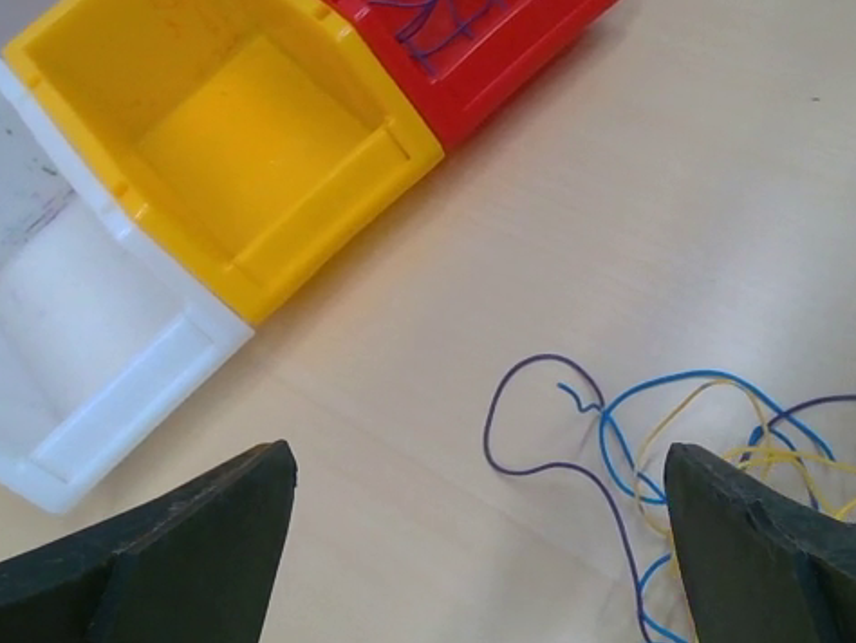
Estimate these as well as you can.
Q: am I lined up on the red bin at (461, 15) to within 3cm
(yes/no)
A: No.
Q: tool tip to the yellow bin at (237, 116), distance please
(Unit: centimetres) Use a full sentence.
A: The straight-line distance between the gripper tips and the yellow bin at (237, 116) is 33.1cm.
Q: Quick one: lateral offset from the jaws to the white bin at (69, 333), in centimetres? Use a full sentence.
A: For the fingers to line up with the white bin at (69, 333), the hand should shift 22.7cm to the left.
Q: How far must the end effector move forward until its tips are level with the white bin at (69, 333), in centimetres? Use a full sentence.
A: Counting only the direction the gripper points, the white bin at (69, 333) is ahead of the jaw tips by 17.4cm.
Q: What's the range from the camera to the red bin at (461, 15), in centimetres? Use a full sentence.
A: From the viewpoint of this photo, the red bin at (461, 15) is 38.4cm away.
